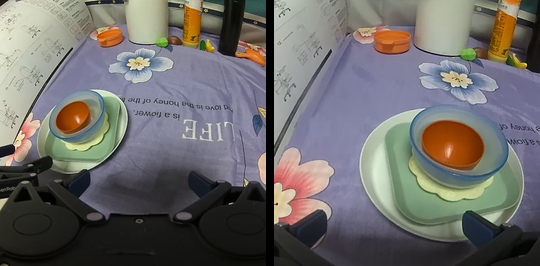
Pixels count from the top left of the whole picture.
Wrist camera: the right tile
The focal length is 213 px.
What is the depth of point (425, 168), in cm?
19.5
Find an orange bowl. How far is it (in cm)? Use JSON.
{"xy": [453, 147], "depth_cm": 22.3}
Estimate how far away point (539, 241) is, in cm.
7.1
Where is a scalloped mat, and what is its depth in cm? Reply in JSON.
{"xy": [448, 190], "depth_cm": 20.3}
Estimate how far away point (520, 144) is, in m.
0.271
